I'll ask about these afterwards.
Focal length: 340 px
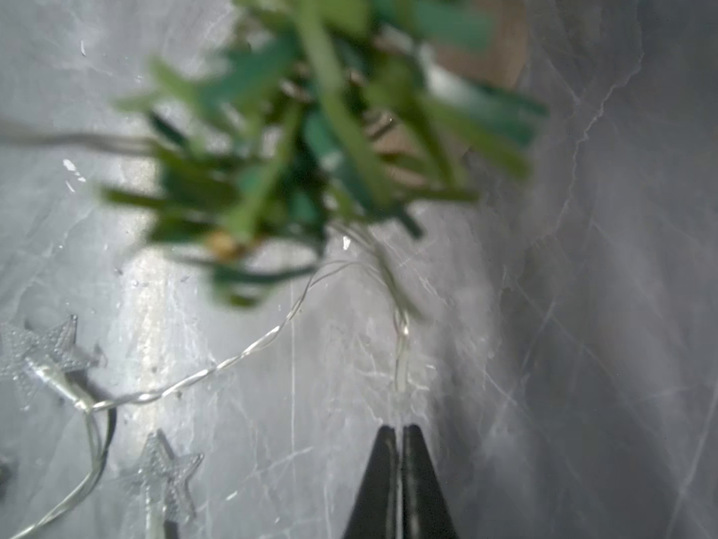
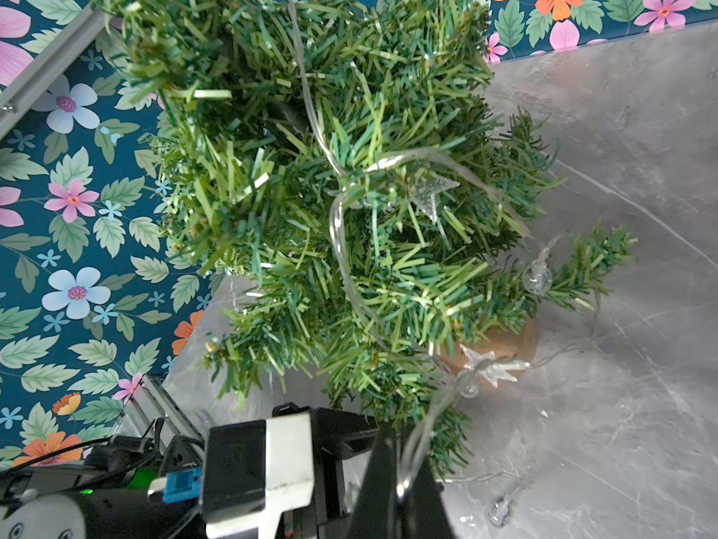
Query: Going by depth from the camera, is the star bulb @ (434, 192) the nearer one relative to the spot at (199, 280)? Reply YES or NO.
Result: YES
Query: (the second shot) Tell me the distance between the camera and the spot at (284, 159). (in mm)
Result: ~136 millimetres
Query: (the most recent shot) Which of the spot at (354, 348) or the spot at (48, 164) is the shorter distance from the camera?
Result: the spot at (354, 348)
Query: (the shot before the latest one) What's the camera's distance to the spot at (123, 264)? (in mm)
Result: ~144 millimetres
